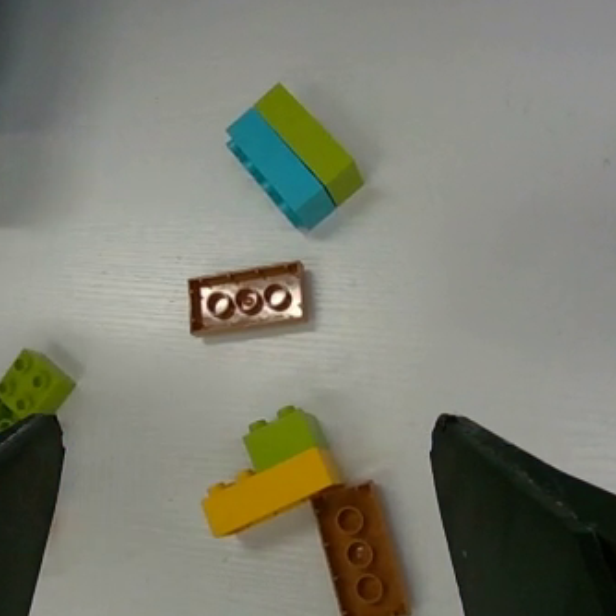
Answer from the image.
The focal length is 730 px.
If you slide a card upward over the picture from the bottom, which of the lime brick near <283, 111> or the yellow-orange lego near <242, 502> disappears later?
the lime brick

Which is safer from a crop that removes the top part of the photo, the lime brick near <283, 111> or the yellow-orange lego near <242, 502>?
the yellow-orange lego

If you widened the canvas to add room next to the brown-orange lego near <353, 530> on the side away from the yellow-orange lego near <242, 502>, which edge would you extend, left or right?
right

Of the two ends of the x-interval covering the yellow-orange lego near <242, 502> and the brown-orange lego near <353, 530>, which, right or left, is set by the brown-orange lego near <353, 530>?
right

